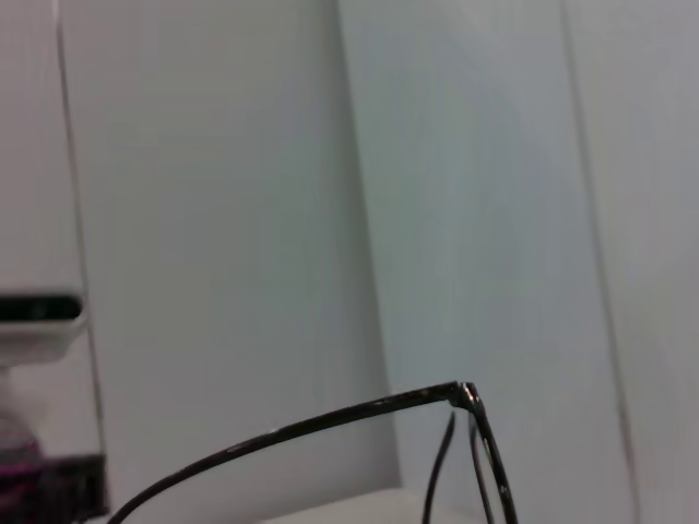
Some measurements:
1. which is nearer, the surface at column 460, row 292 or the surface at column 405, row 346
the surface at column 460, row 292
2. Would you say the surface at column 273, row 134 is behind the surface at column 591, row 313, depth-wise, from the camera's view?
yes
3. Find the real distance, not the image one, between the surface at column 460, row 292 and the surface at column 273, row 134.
33.1 cm
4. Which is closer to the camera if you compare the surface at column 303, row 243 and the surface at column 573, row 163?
the surface at column 573, row 163
